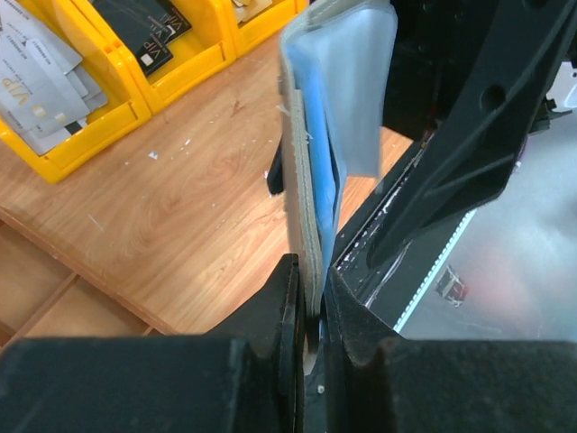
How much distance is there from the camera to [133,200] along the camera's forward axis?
1.422 feet

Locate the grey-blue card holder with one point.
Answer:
(350, 81)

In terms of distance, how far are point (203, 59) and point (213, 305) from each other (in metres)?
0.27

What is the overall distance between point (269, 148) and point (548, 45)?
38.9 cm

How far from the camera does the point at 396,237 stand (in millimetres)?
160

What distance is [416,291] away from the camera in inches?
21.41

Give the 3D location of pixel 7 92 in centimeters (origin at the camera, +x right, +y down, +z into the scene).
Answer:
(-26.6, -11.8, 38.6)

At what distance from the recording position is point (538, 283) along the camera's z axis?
0.64m

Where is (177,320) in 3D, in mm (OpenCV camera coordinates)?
(-121, 114, 434)

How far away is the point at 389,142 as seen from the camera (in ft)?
1.85

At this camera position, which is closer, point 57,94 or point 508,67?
point 508,67

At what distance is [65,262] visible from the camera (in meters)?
0.36

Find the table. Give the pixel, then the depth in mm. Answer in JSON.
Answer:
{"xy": [178, 199], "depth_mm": 449}

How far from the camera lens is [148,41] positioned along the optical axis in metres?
0.44

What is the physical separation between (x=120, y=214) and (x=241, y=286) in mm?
154

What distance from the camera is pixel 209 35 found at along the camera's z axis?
0.45 metres

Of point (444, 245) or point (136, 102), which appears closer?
point (136, 102)

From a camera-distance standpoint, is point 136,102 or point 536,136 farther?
point 536,136

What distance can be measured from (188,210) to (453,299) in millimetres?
401
